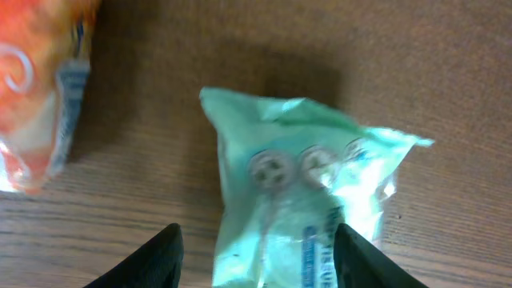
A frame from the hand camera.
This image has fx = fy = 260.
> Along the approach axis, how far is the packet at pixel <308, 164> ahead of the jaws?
0.9 centimeters
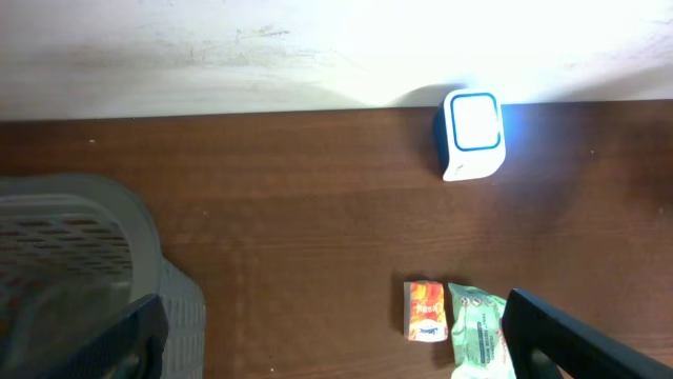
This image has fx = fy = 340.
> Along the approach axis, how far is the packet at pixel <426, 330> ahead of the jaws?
25.6 centimeters
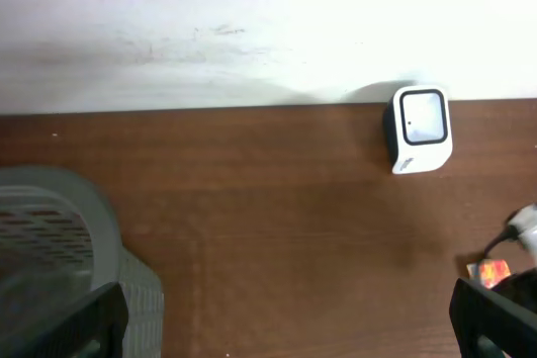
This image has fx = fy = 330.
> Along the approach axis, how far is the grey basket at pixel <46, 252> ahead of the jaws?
24.8 centimeters
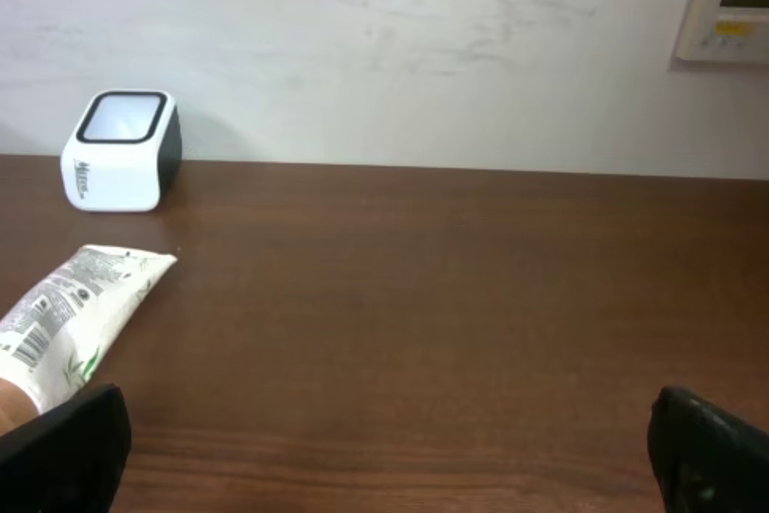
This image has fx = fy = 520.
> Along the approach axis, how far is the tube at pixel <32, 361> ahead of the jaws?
13.5 centimeters
